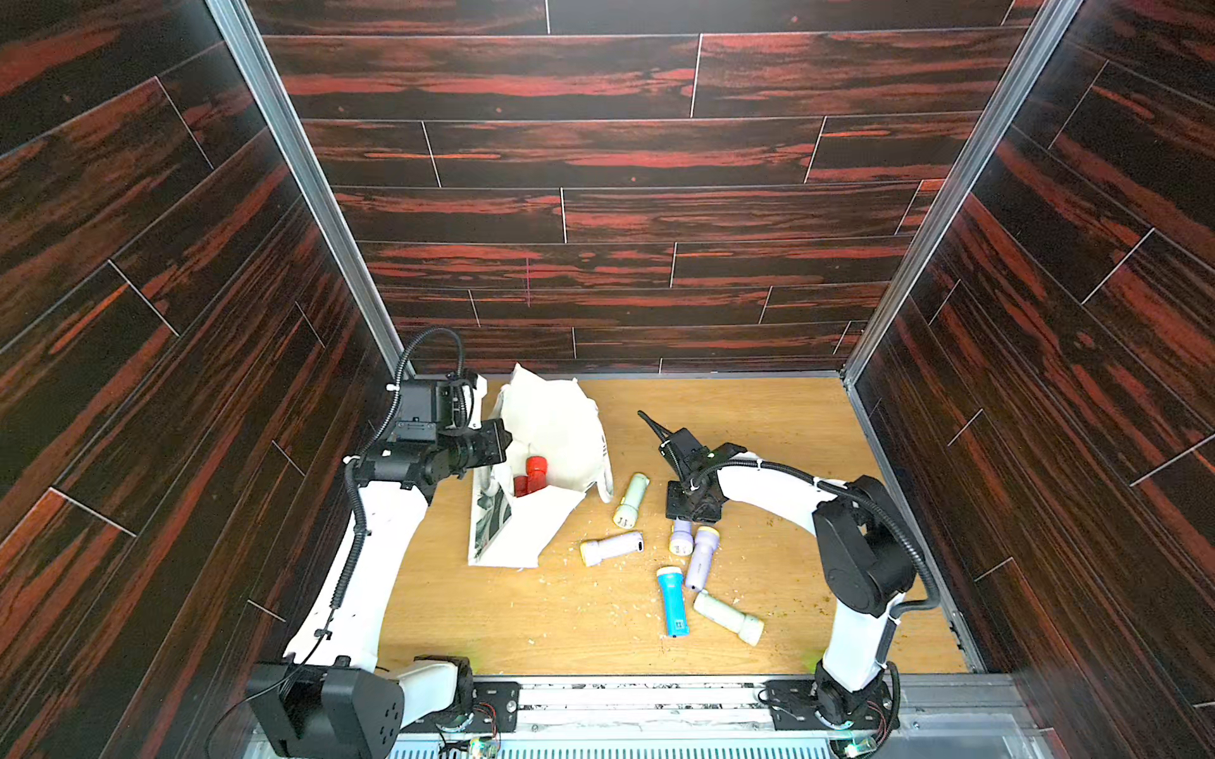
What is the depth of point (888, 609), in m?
0.535
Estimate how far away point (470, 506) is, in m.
0.918
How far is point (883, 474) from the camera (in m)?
1.077
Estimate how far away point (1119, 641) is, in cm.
60.7
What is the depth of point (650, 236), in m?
0.932
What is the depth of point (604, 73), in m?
0.721
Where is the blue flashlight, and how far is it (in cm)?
(672, 580), 85.3 cm
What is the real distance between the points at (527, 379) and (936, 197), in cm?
85.5
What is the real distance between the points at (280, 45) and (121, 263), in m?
0.440
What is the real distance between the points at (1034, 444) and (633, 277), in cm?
75.6
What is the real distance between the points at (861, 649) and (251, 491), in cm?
90.4
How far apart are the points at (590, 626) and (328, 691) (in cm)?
52.7
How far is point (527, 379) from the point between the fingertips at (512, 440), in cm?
12.8
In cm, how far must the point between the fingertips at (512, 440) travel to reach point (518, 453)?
24.4
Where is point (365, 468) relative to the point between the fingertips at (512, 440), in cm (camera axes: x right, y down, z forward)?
-10.6, 1.9, -26.5
